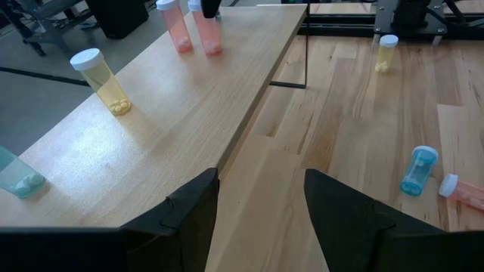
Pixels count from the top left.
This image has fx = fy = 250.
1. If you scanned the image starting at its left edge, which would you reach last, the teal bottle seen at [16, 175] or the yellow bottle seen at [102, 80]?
the yellow bottle
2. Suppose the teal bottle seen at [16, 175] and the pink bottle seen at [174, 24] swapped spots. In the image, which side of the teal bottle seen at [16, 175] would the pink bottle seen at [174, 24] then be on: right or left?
left
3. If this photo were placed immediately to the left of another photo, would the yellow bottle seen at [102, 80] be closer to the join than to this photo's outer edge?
no
